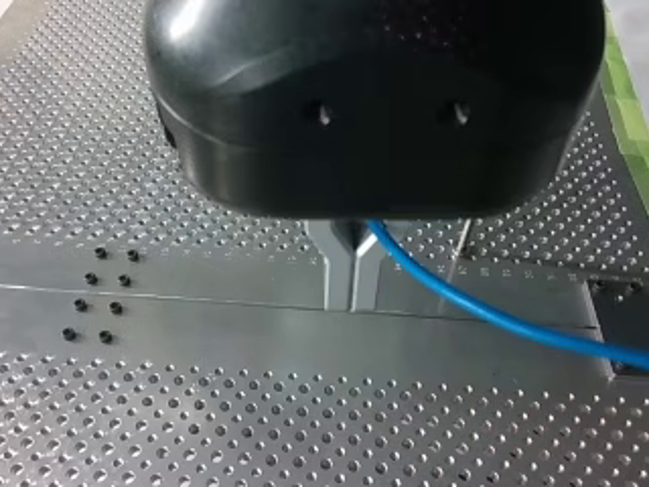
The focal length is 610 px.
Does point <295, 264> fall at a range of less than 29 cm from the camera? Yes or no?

No

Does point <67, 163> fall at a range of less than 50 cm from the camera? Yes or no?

No

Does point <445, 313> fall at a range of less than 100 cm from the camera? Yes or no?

Yes

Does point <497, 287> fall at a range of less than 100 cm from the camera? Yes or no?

Yes

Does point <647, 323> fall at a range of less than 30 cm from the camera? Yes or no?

No

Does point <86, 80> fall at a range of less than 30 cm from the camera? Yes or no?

No

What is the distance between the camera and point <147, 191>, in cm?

62.8

